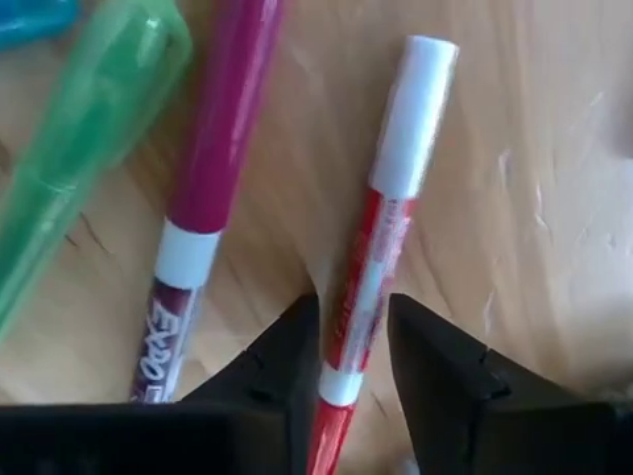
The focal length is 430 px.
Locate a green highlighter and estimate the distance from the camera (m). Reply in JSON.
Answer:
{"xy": [60, 173], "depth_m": 0.075}

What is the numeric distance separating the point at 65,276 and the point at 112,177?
2.7 centimetres

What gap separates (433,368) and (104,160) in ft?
0.227

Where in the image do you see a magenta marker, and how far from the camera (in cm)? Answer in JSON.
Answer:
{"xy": [206, 173], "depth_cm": 8.0}

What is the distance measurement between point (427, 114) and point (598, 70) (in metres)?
0.044

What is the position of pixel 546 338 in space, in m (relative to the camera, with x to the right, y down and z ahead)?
(0.075, 0.033, 0.139)

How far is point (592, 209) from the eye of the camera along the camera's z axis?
116 mm

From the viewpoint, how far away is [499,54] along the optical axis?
90mm

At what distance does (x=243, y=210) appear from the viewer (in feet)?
0.313

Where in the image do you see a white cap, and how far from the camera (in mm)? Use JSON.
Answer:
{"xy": [416, 119], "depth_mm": 87}

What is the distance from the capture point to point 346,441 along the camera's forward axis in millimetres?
144

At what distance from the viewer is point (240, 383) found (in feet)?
0.205

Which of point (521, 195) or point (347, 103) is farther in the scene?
point (521, 195)

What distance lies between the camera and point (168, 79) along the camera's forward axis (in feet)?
0.245

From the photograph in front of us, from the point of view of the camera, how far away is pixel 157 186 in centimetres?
8.8

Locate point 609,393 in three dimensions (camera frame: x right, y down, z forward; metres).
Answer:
(0.113, 0.060, 0.163)

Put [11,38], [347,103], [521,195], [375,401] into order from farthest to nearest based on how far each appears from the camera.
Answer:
[375,401]
[521,195]
[347,103]
[11,38]

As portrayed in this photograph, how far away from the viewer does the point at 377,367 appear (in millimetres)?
130

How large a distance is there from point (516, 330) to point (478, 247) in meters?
0.039

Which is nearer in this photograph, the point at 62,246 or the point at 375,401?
the point at 62,246
